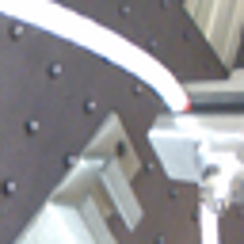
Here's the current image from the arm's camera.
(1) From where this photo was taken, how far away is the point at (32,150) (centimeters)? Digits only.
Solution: 18.5
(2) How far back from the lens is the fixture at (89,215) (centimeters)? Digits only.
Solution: 17.1
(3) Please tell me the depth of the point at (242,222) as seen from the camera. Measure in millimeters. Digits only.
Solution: 296
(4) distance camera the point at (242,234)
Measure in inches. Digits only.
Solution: 11.7
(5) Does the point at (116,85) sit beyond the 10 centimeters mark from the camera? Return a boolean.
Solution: True
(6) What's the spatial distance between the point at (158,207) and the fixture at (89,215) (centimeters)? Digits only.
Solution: 7.6
